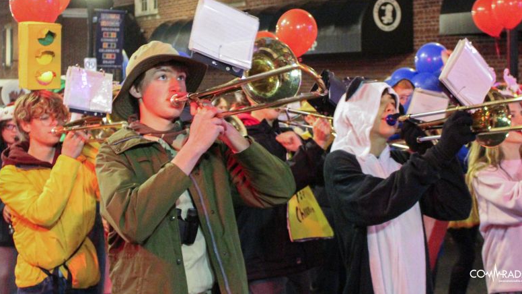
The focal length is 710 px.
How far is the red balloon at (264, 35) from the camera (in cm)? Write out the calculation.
Edge pixels: (256, 36), (276, 36)
Real span ≈ 14.4 cm
Apparent span = 276 - 256 = 20 px
Distance = focal length · real span / apparent span = 710 · 14.4 / 20 = 511.2 cm
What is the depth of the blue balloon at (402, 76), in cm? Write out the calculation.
Edge pixels: (384, 80), (414, 78)
Real span ≈ 36.2 cm
Apparent span = √((414 - 384)² + (80 - 78)²) = 30 px
Distance = focal length · real span / apparent span = 710 · 36.2 / 30 = 856.7 cm
